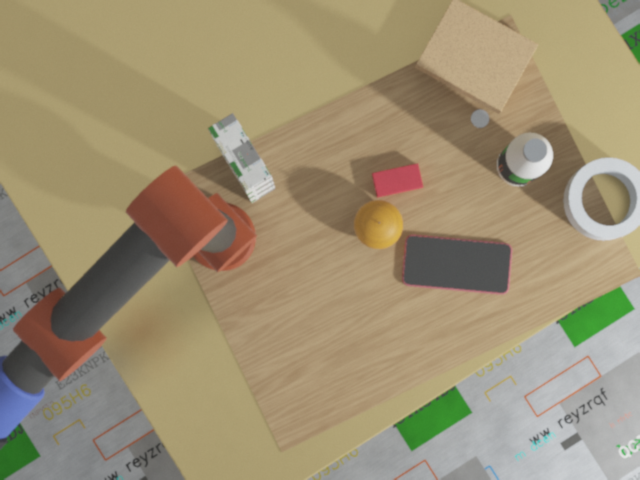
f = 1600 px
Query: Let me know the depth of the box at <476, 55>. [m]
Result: 2.19 meters.
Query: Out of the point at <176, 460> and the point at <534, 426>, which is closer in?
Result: The point at <176, 460>.
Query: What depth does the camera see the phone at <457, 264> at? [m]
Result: 2.19 meters.
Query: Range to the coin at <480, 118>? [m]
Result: 2.21 meters.
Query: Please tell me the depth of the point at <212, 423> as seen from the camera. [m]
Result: 2.19 meters.
